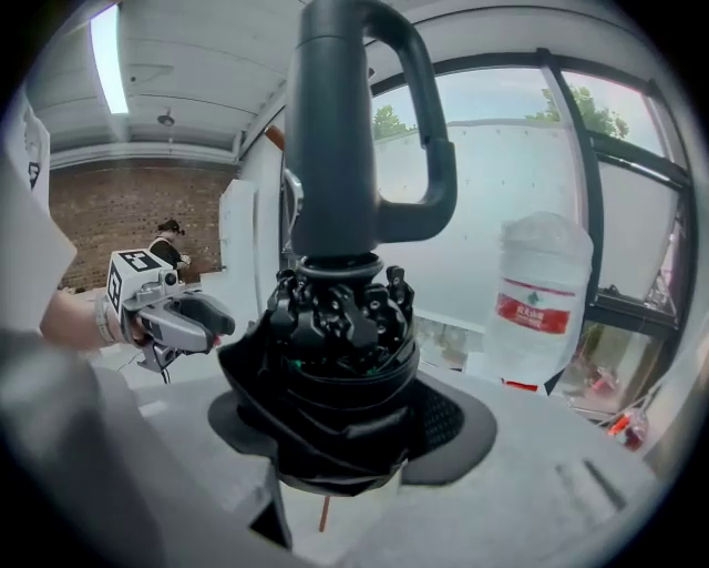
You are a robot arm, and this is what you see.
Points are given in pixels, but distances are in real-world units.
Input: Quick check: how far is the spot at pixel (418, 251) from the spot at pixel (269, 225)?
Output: ~1.66 m.
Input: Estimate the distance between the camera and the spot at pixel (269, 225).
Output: ~1.79 m.
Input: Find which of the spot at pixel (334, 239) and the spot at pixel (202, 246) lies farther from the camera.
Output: The spot at pixel (202, 246).
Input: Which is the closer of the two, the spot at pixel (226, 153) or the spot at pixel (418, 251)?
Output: The spot at pixel (418, 251).
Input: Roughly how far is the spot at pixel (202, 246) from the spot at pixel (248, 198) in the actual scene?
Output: ~1.22 m.
